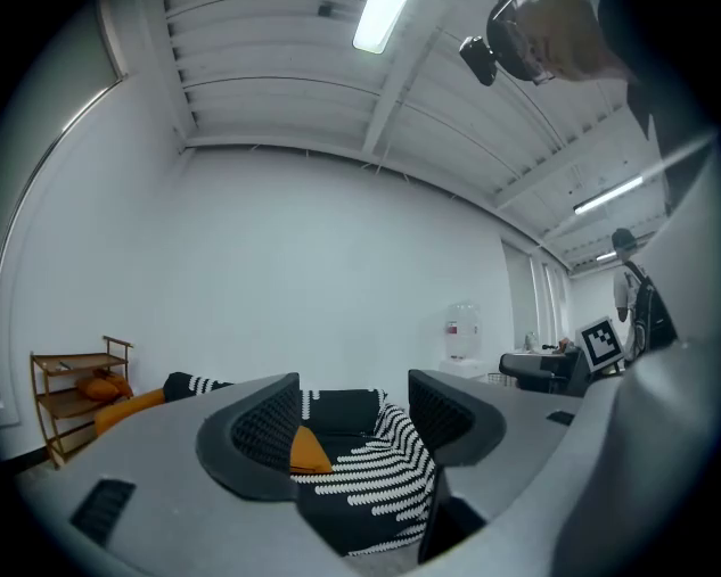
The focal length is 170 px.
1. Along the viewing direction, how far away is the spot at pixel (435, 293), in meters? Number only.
1.46
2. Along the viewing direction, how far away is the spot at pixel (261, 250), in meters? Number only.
1.12
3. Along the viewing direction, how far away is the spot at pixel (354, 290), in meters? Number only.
1.25
